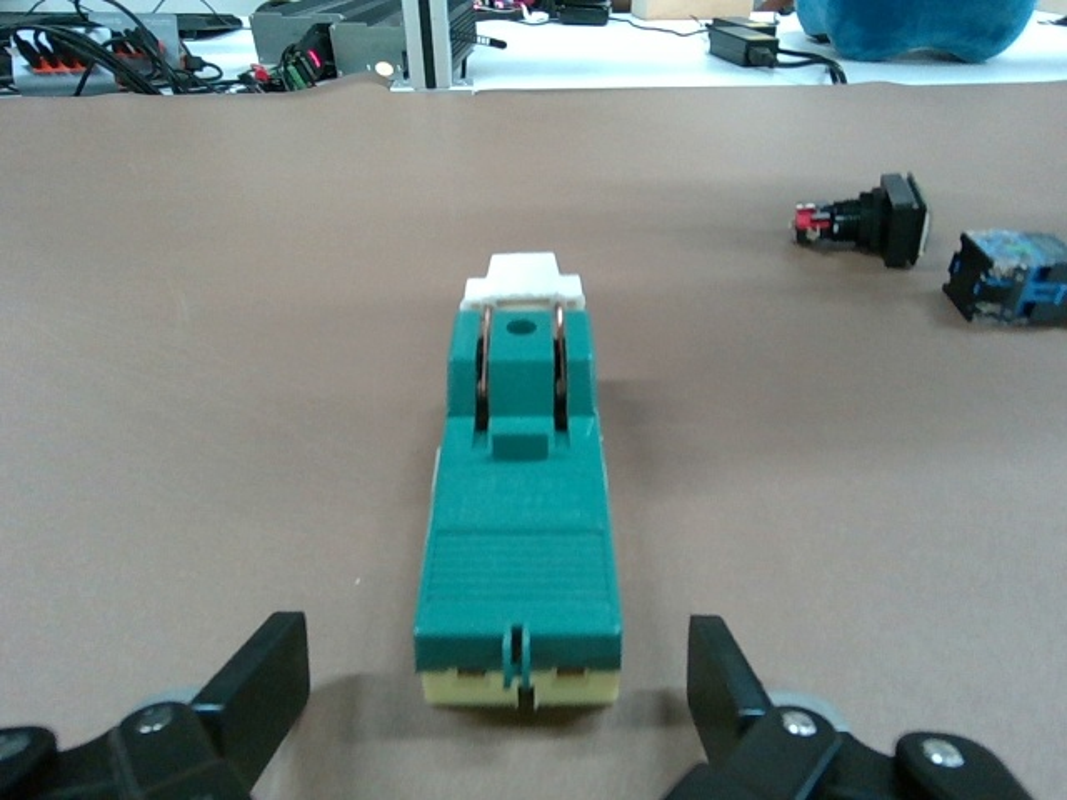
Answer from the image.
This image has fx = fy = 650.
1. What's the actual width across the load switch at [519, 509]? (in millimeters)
43 millimeters.
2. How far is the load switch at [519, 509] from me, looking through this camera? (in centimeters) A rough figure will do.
16 centimeters.
